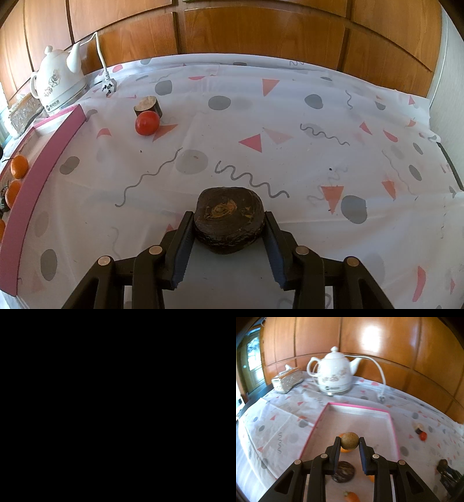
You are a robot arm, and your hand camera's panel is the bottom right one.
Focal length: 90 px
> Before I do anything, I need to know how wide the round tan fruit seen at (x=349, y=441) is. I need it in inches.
1.0 inches
